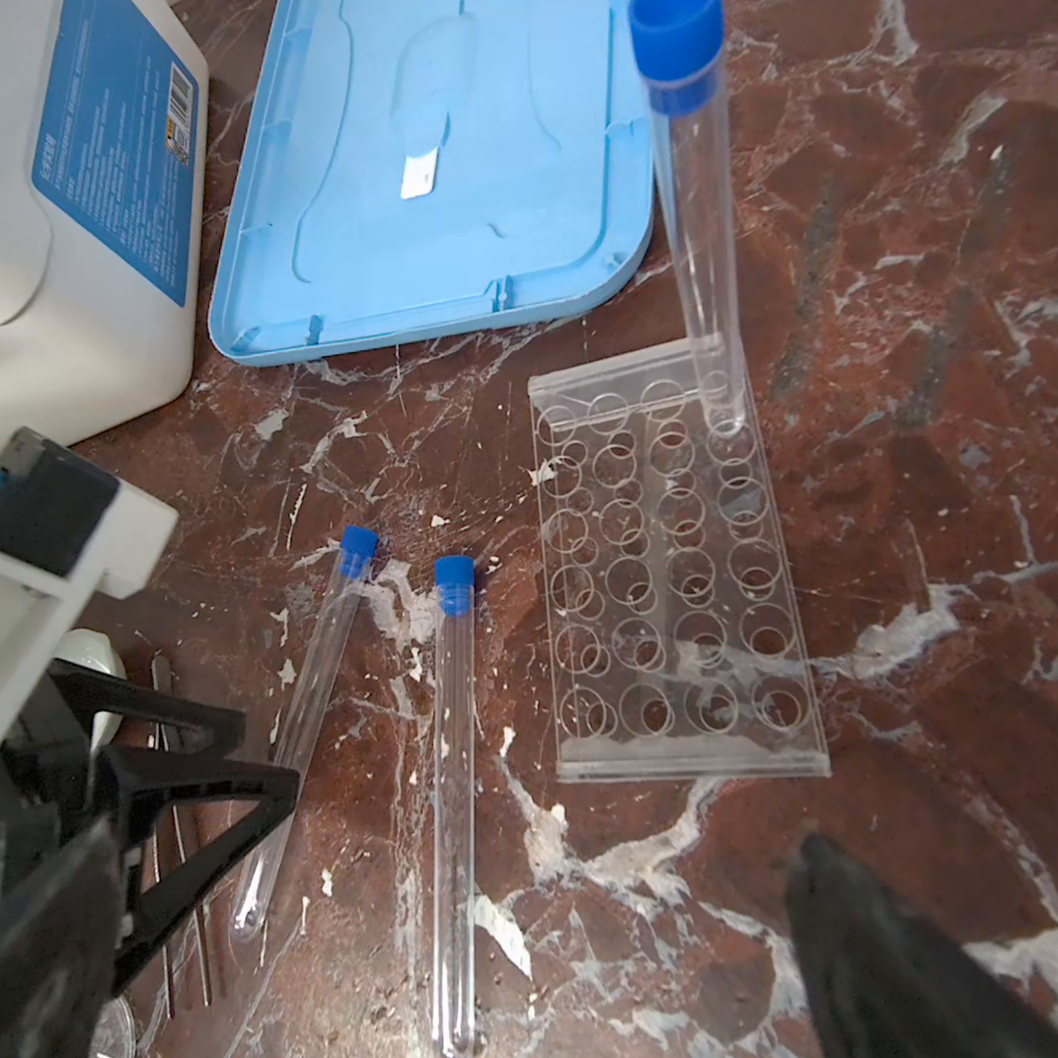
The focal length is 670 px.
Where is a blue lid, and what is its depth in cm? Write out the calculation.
Position in the image: (675, 14)
Endpoints: (632, 41), (723, 35)
Size in pixels = √((723 − 632)² + (41 − 35)²) = 91 px
Real size ≈ 1.5 cm
Distance from the camera = focal length × real size / size in pixels = 670 × 1.5 / 91 = 11.0 cm
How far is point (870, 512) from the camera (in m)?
0.22
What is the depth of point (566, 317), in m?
0.30
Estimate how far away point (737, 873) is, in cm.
20.7
